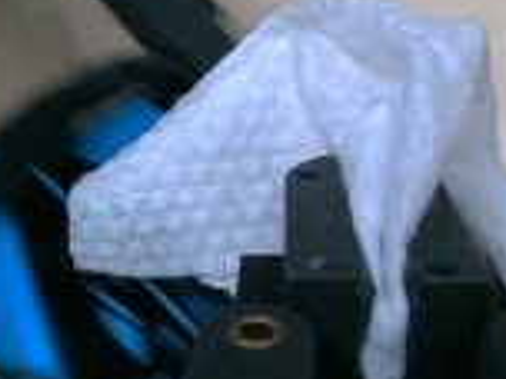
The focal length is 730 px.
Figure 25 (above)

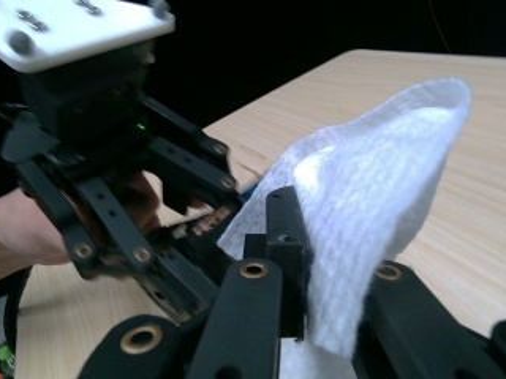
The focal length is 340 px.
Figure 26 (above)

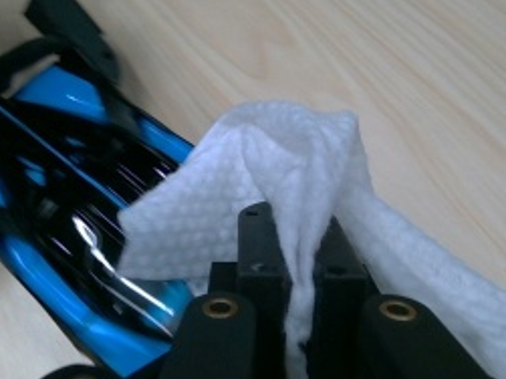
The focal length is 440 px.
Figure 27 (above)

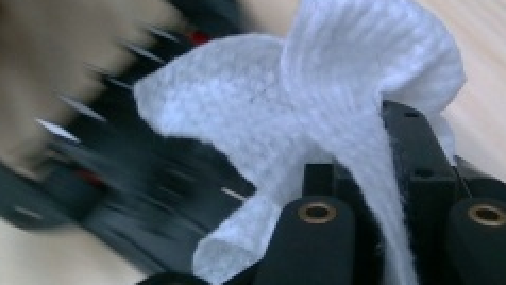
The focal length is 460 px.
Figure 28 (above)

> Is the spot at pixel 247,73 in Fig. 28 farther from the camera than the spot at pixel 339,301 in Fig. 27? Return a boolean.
true
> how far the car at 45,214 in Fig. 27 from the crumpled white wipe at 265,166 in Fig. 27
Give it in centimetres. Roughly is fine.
roughly 7 cm
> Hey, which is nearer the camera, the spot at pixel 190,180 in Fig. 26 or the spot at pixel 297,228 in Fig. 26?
the spot at pixel 297,228 in Fig. 26
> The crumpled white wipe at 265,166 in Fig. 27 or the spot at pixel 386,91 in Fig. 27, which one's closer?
the crumpled white wipe at 265,166 in Fig. 27
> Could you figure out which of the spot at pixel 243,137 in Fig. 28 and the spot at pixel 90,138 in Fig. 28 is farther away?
the spot at pixel 90,138 in Fig. 28
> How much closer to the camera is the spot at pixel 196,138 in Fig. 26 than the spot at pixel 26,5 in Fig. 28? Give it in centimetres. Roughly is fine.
3 cm
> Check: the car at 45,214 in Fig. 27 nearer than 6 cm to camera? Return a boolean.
false
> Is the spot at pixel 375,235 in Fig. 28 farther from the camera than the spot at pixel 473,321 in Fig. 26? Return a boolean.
false
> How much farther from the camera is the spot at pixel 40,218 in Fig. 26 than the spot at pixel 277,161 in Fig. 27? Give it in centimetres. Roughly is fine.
10 cm
